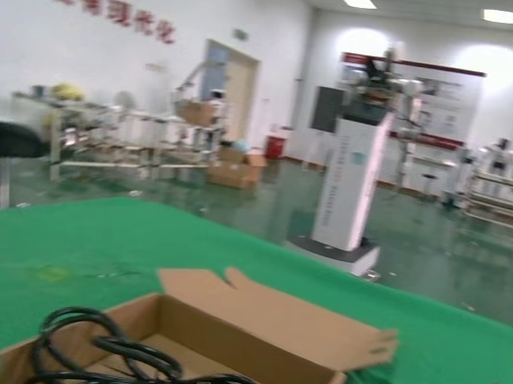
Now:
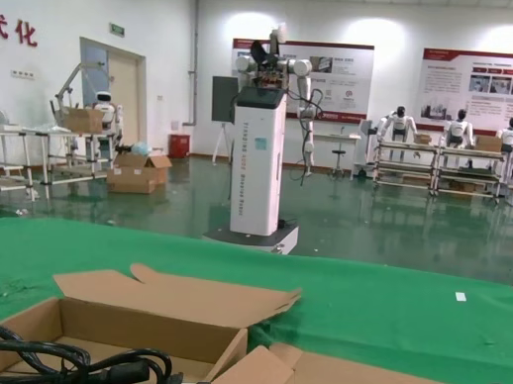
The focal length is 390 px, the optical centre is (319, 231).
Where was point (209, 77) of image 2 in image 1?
[314, 87]
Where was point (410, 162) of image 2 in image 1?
[505, 199]
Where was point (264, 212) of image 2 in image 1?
[349, 227]
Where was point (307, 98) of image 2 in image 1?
[411, 119]
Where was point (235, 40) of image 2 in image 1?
[344, 53]
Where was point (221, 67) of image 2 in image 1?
[327, 78]
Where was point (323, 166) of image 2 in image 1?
[412, 189]
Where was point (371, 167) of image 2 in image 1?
[461, 197]
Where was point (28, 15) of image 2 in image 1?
[171, 15]
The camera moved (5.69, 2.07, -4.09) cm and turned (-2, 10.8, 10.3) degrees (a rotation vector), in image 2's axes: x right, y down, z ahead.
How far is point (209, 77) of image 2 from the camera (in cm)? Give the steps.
Same point in image 1: (314, 87)
Lens distortion: small
Without the rotation = (314, 87) rotated by (2, -10.8, -10.3) degrees = (211, 77)
Disparity in x = 211 − 209 = 2 px, too small to triangulate
Depth by eye ≈ 695.8 cm
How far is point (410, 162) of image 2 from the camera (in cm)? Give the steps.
Same point in image 1: (505, 199)
Lens distortion: small
Without the rotation = (505, 199) rotated by (2, -10.8, -10.3) degrees = (413, 163)
Disparity in x = 413 − 410 = 3 px, too small to triangulate
Depth by eye ≈ 620.8 cm
